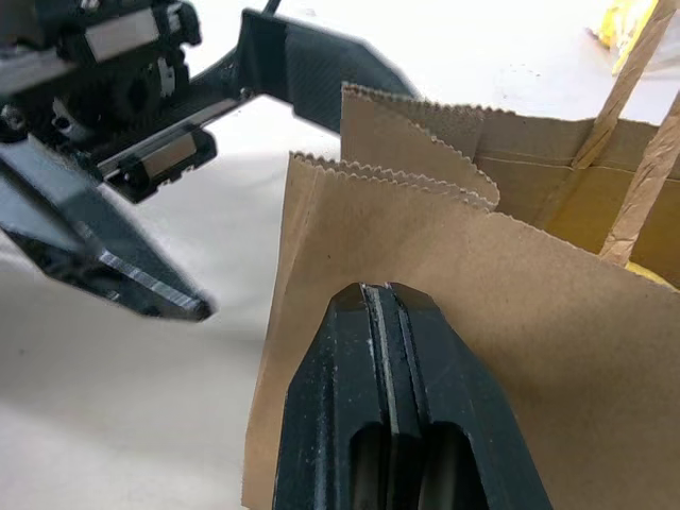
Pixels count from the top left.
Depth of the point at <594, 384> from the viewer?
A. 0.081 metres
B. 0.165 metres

A

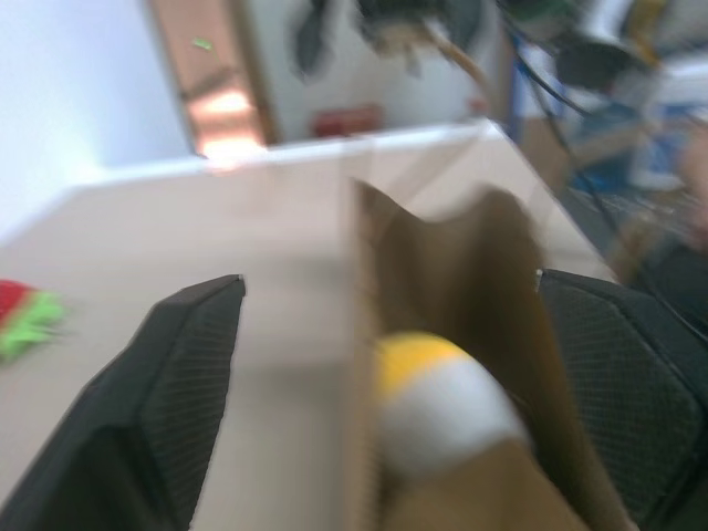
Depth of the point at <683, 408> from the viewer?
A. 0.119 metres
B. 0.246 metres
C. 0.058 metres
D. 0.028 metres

C

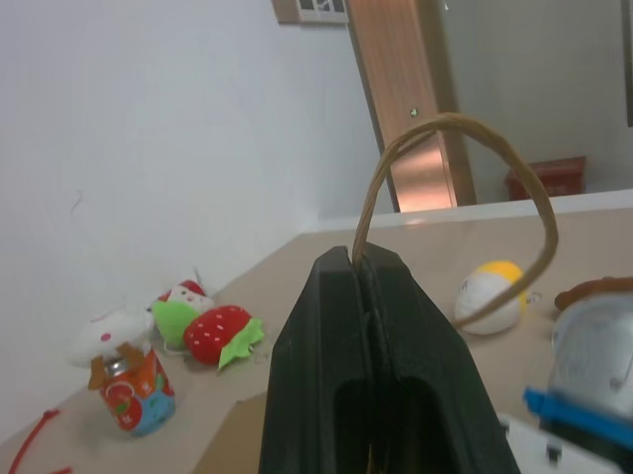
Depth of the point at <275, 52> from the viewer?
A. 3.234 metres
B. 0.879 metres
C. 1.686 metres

B

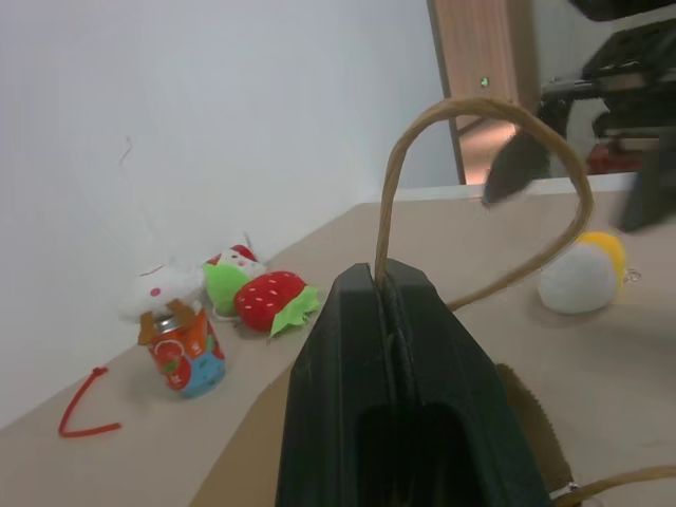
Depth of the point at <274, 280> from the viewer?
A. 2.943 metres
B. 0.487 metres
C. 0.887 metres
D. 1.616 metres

B

